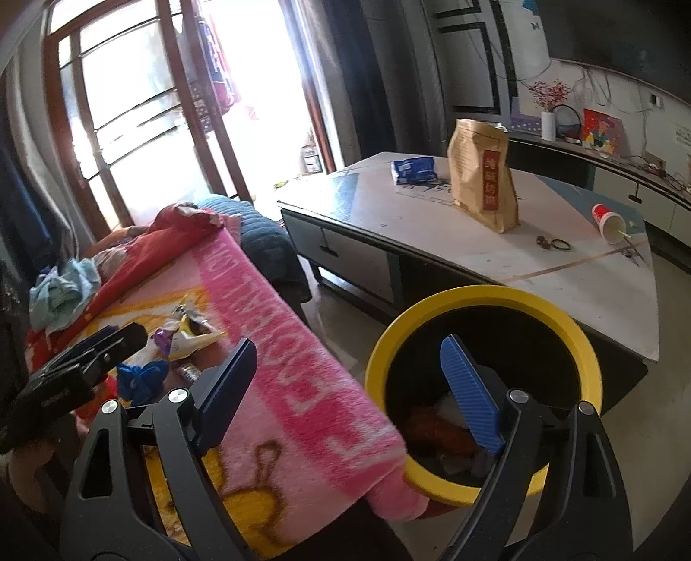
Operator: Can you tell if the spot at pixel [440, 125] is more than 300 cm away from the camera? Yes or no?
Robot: no
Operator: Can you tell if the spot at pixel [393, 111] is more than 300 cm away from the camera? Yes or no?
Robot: no
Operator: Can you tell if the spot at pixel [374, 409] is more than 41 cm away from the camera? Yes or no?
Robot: no
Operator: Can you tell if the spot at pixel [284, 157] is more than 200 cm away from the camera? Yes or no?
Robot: yes
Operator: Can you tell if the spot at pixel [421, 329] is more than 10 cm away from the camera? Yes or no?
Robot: yes
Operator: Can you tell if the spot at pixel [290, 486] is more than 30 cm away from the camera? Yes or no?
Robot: no
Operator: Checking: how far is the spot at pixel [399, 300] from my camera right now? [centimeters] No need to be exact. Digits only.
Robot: 75
